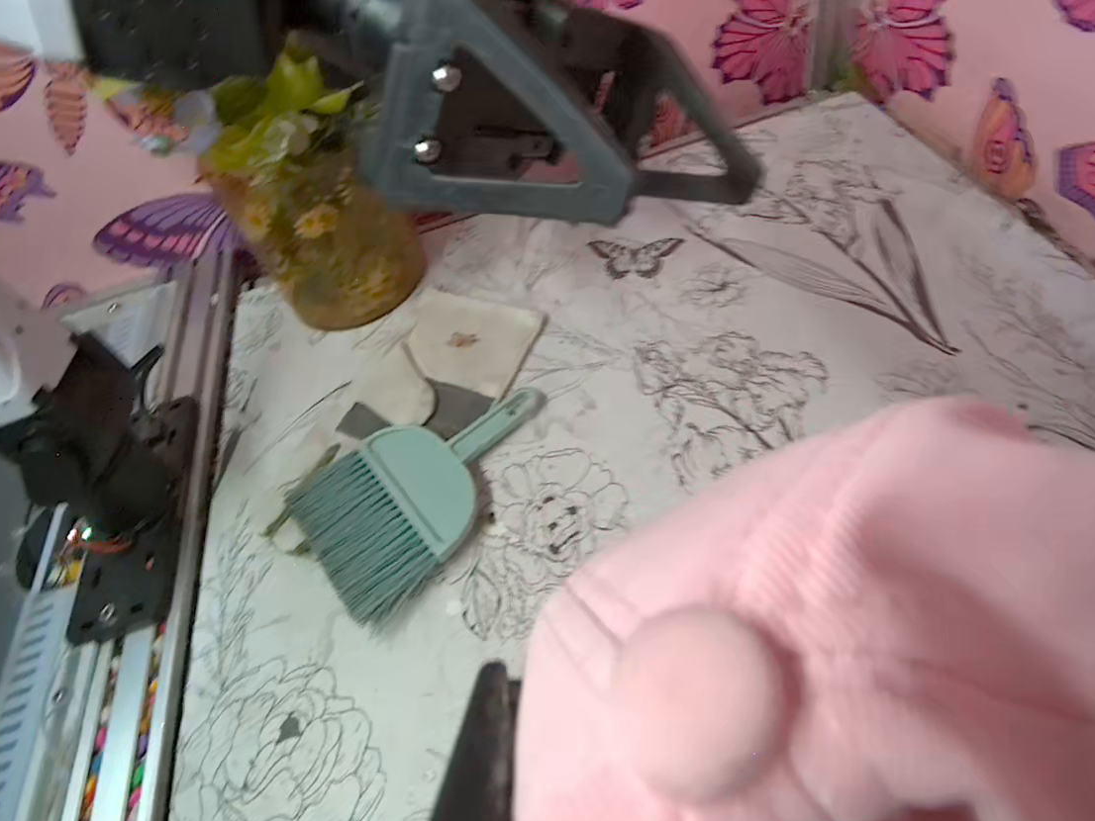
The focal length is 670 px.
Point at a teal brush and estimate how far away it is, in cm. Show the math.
Position in the image: (383, 511)
Endpoints: (323, 564), (510, 433)
Apparent size = sqrt((510 - 323)^2 + (564 - 433)^2) = 228 px
Actual size ≈ 15.6 cm
Depth = focal length * actual size / apparent size = 670 * 15.6 / 228 = 45.8 cm
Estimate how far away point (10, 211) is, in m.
0.69
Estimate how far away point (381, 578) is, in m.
0.43
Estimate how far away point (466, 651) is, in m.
0.41
